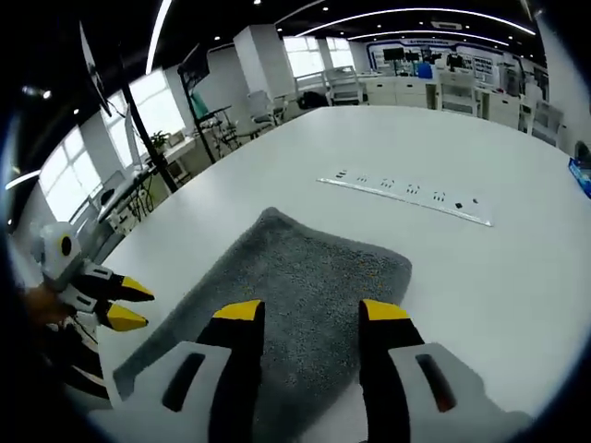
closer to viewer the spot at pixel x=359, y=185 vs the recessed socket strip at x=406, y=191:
the recessed socket strip at x=406, y=191
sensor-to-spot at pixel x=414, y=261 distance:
0.174 meters
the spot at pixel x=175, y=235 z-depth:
0.335 meters
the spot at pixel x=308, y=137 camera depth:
0.537 meters
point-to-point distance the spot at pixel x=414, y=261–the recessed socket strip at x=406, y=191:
0.122 meters
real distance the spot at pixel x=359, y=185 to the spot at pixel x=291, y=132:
0.437 meters
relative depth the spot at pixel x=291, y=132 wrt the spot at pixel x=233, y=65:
-2.944 meters
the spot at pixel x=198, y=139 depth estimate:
1.758 meters
